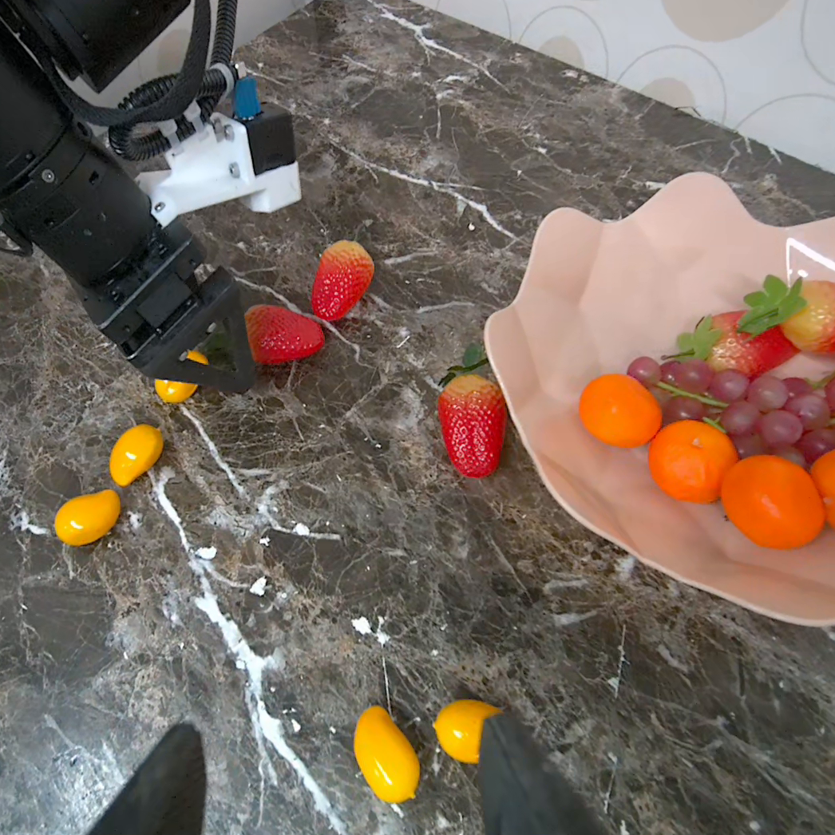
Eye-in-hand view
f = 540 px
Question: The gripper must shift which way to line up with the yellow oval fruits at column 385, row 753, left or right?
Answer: Right

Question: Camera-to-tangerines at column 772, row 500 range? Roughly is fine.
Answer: Approximately 10 inches

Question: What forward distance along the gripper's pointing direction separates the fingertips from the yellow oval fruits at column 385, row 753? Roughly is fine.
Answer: Approximately 4 inches

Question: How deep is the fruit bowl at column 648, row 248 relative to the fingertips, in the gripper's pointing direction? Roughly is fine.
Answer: Approximately 12 inches

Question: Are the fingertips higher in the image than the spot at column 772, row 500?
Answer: No

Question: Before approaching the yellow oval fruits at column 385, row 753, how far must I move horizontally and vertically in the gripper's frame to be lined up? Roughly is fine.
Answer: 1 inch to the right, 6 inches down

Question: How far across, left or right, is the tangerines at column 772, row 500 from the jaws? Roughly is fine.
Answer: 8 inches to the right

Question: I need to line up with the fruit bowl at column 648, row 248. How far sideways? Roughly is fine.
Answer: 8 inches to the right

